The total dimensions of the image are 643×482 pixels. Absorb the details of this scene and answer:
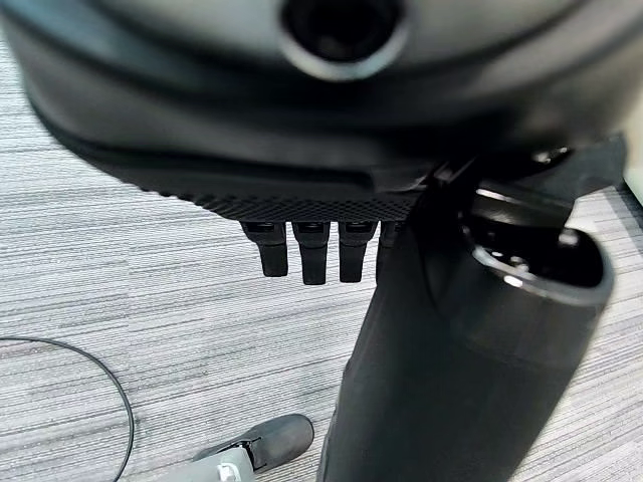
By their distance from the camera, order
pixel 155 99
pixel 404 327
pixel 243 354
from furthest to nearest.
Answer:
pixel 243 354, pixel 404 327, pixel 155 99

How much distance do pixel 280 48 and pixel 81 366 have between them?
2.225 ft

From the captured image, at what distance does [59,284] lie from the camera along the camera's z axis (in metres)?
0.549

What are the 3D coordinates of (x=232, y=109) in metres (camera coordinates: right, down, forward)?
(-0.017, -0.024, 0.051)

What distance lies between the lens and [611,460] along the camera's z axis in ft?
2.087

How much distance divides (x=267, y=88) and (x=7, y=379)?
0.731 meters

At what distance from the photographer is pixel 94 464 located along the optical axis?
1.577 ft

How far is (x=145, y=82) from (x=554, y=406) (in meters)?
0.099

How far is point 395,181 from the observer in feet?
0.209

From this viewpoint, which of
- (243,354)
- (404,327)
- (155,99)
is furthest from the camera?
(243,354)

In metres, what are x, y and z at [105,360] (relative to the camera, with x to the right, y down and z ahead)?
(-0.400, 0.188, 0.529)

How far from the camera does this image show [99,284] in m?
0.562

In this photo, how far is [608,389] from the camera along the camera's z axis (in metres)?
0.716

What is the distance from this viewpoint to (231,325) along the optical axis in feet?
1.917

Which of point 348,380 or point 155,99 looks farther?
point 348,380

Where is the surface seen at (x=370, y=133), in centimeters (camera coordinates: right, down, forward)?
(0.6, -2.1, 5.4)

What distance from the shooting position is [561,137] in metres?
0.056

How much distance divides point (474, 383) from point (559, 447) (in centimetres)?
79.8

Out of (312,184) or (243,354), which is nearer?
(312,184)

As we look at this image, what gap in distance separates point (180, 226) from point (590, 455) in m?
0.975

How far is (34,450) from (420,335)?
2.298 ft

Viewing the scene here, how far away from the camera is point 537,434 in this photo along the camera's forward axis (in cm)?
6.9

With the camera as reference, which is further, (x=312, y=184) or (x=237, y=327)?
(x=237, y=327)
